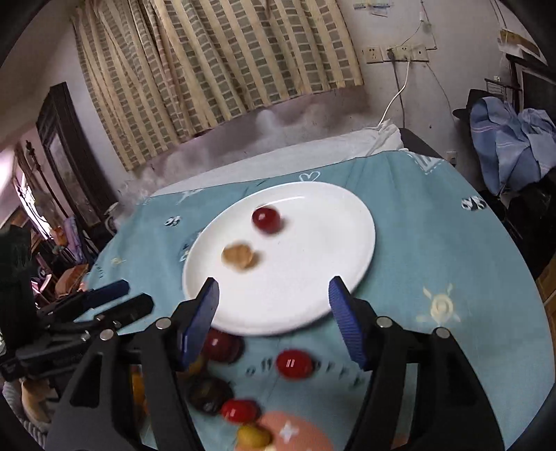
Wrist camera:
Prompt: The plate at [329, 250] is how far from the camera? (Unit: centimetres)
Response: 26 cm

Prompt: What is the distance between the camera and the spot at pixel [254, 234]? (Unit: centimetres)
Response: 33 cm

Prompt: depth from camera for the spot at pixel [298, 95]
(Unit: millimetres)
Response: 803 mm

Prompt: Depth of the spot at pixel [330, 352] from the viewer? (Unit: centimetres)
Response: 16 cm

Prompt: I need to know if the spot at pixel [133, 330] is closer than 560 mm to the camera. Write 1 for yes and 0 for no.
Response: 1

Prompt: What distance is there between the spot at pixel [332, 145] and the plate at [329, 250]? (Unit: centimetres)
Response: 33 cm

